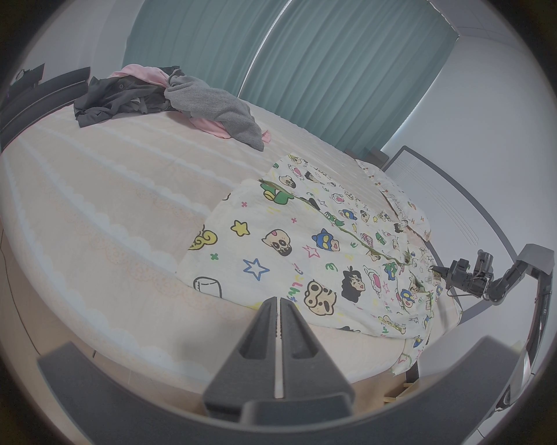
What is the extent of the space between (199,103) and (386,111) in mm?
1868

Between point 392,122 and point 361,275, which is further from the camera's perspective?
point 392,122

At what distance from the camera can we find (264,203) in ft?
0.698

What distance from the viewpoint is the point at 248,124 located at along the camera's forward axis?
34.9 cm

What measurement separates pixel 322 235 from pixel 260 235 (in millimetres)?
104

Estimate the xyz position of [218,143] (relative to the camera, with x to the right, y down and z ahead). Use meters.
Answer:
(-0.135, -0.180, 0.306)

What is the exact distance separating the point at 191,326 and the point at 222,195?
163mm

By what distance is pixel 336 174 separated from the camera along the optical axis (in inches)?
21.48

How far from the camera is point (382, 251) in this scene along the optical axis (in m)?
0.309

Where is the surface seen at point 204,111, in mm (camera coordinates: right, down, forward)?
(-167, -254, 274)

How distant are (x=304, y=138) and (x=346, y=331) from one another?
0.913 metres

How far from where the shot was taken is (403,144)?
44.99 inches

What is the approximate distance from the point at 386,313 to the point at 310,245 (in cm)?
17.4

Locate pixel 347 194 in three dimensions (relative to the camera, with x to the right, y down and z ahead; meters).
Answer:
(0.217, -0.086, 0.435)

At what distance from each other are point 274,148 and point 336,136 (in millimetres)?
1386

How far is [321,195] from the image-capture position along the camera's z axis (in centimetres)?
34.1

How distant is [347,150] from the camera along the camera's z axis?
1.550 m

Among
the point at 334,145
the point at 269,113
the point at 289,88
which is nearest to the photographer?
the point at 269,113

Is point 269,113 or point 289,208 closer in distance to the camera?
point 289,208

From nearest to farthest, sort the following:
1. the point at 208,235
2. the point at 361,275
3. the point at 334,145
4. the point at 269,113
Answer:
the point at 208,235, the point at 361,275, the point at 269,113, the point at 334,145

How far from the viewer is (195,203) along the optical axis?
17.1 centimetres

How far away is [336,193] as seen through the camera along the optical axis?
39.8cm

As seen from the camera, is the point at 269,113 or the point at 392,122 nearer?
the point at 269,113
